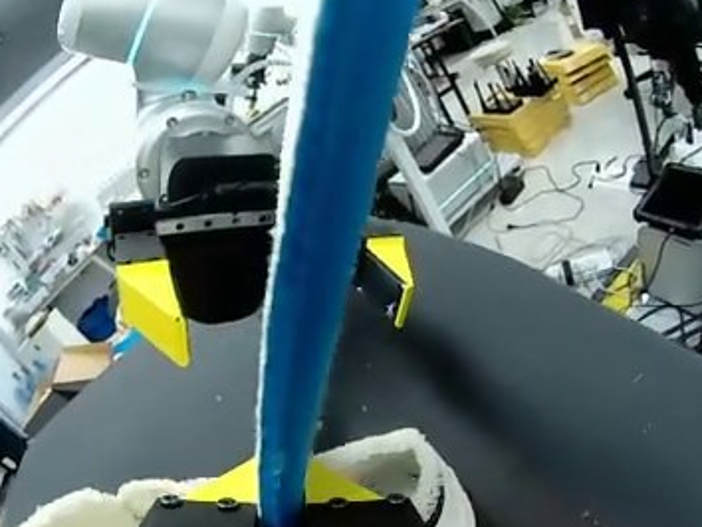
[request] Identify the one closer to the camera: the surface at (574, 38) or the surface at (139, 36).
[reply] surface at (139, 36)
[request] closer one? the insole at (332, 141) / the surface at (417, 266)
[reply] insole at (332, 141)
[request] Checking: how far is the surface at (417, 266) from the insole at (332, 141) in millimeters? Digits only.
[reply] 314
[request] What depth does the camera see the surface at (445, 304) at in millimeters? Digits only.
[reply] 293
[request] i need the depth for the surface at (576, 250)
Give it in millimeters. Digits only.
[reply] 1325
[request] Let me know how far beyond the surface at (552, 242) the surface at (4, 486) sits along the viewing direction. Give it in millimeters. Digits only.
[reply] 706
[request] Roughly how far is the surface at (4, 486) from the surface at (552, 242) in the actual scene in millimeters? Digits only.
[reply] 3993
